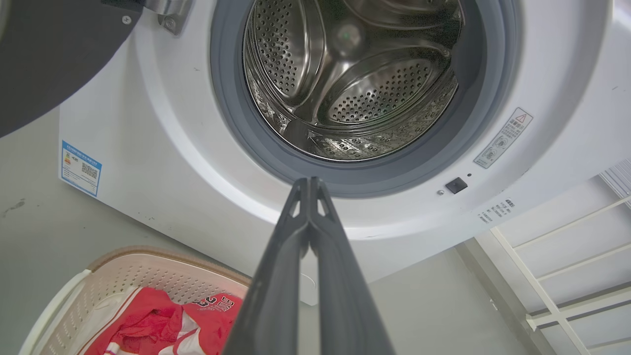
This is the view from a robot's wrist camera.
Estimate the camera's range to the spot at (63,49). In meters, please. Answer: ~0.195 m
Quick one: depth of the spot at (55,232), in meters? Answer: ~0.407 m
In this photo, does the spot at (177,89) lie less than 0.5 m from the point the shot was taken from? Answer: yes
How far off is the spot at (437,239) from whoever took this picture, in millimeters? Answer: ~394 mm
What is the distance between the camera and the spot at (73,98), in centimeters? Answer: ~31.9 cm
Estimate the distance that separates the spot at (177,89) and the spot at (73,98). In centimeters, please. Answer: ~15.2 cm
